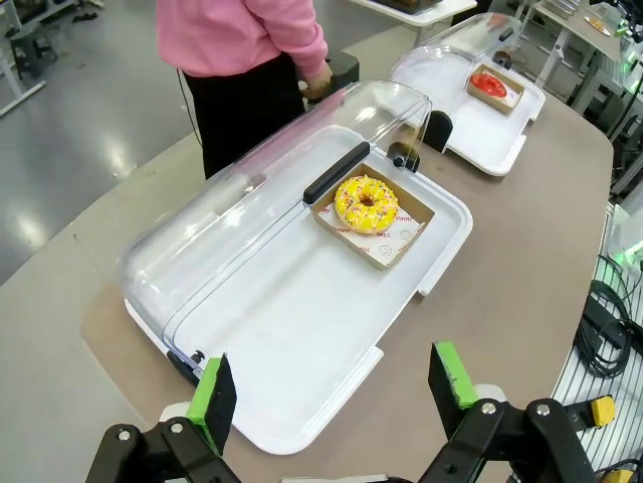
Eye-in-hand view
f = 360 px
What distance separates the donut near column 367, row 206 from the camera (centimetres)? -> around 51.8 centimetres
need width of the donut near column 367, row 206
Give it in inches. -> around 3.5 inches
